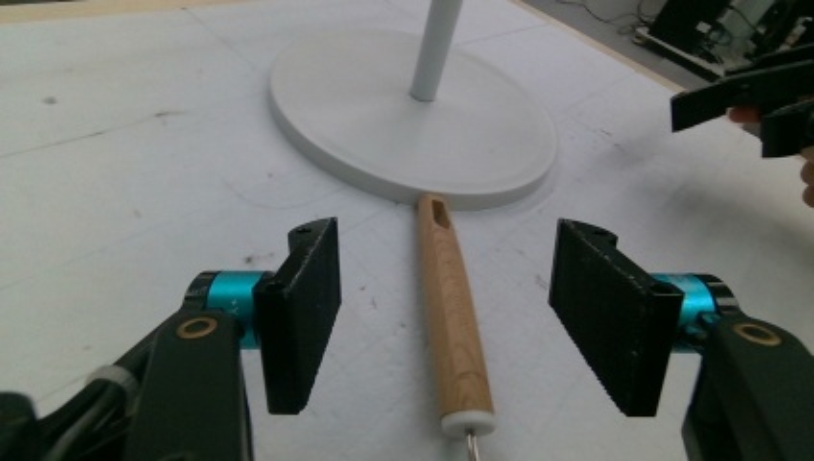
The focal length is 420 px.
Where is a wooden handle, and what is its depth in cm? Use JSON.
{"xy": [461, 379], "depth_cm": 15.2}
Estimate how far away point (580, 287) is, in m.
0.092
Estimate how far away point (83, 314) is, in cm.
15.6
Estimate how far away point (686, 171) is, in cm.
34.5
